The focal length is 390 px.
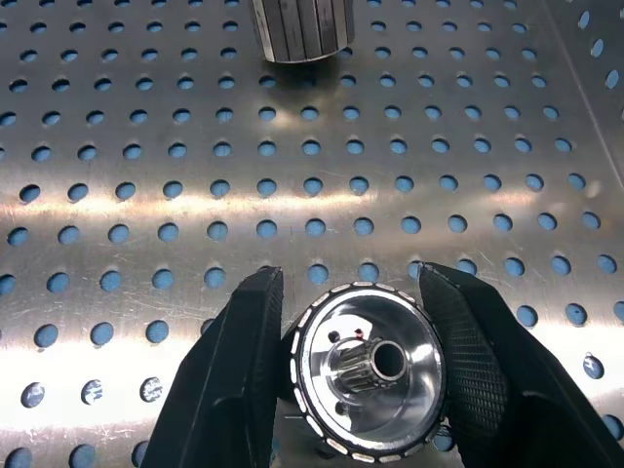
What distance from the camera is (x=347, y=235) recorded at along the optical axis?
0.452 feet

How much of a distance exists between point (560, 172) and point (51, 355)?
0.19m

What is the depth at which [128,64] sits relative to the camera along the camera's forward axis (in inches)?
6.71

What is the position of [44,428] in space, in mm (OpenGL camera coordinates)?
(-73, -55, -107)

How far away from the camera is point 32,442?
106 mm

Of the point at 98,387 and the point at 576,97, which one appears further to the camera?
the point at 576,97

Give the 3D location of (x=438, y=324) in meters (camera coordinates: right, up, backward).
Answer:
(0.032, -0.022, -0.091)

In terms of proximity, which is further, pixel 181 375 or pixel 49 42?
pixel 49 42

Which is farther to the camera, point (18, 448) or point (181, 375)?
point (18, 448)

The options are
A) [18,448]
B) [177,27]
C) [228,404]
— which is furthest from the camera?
[177,27]

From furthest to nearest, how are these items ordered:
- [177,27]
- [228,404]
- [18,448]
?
[177,27], [18,448], [228,404]

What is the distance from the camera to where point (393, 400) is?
0.08 m

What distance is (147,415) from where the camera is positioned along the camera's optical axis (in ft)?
0.36

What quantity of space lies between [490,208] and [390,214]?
0.128ft

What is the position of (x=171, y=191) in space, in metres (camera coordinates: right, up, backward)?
(-0.050, 0.015, -0.143)

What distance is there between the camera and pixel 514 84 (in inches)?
6.88

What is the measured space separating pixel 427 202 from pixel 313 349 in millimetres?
81

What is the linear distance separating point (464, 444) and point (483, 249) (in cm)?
7.8

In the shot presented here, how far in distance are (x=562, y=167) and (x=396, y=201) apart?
0.238ft

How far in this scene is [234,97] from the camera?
0.16 metres

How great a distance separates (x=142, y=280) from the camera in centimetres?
12.7

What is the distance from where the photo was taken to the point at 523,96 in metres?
0.17

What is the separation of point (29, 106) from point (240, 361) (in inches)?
6.20
